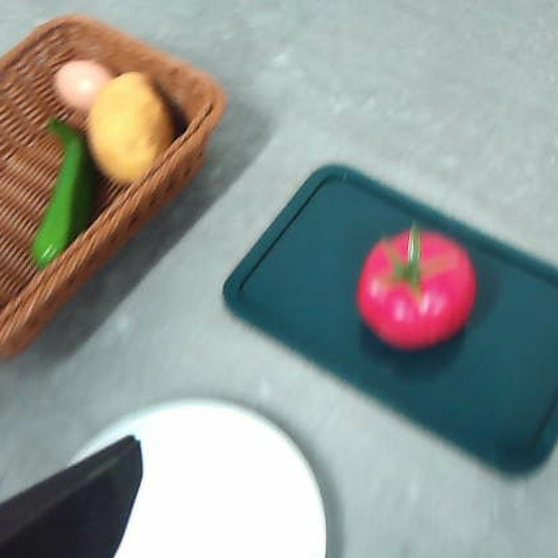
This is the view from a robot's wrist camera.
**In this photo, would you say the green vegetable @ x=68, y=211 is down or up from the white plate @ x=222, y=546?**
up

**Measured from the gripper's fingertips, which is closer: the tomato @ x=416, y=290 or the dark tray @ x=497, y=390?**
tomato

**Compared with the white plate @ x=222, y=546, is the dark tray @ x=497, y=390 on the right or the left in the picture?**
right

**In the picture, would the tomato @ x=416, y=290 be moved right or left to get to the green vegetable?**
left

